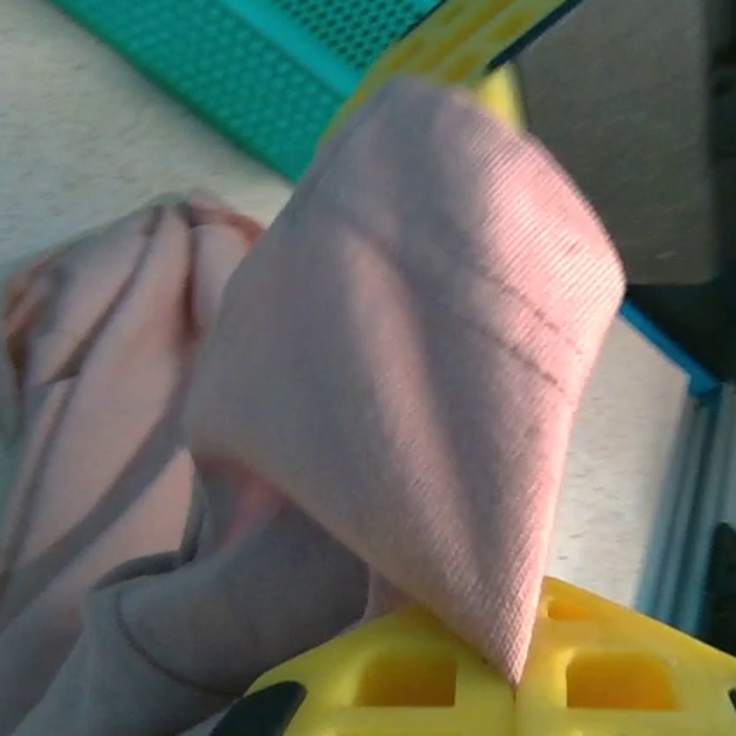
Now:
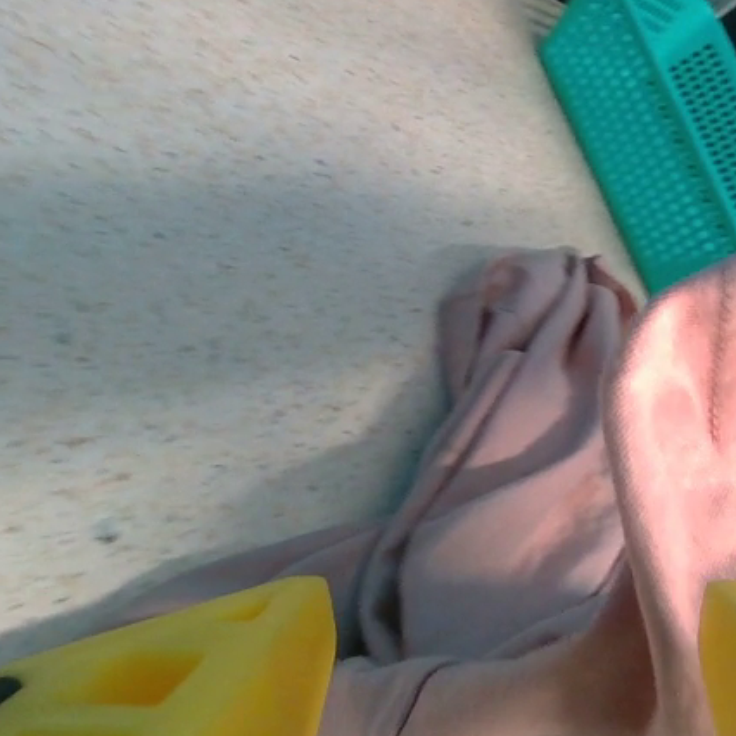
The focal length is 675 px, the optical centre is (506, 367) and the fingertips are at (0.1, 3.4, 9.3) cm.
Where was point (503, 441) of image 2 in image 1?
[62, 507]
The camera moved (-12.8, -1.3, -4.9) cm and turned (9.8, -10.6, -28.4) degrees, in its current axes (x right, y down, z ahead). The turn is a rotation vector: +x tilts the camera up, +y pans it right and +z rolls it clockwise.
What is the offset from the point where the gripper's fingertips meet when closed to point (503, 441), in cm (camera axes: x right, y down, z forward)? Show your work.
In image 1: (62, 507)
Lens distortion: small
Corrected for the turn = (62, 507) rotated by (-9.8, 10.6, 28.4) degrees = (174, 421)
Shift in x = 174 − 503 = -329 px
Pixels from centre = 174 − 506 = -332 px
Depth = (focal length × move right − pixels from centre × move ahead) ÷ shift = (675 × (-12.8) − (-332) × (-4.9)) ÷ (-329) = (-8640 − 1626.8) ÷ (-329) = -10266.8 ÷ (-329) = 31.2 cm
Right of the camera = (x − centre x) × depth ÷ focal length = (503 − 506) × 31.2 ÷ 675 = -0.1 cm
Down from the camera = (y − centre y) × depth ÷ focal length = (441 − 367) × 31.2 ÷ 675 = 3.4 cm
Offset = (right, down, depth) − fingertips = (-0.1, 3.4, 31.2) − (0.1, 3.4, 9.3) = (-0.2, 0.0, 21.9) cm
Between the fingers? no
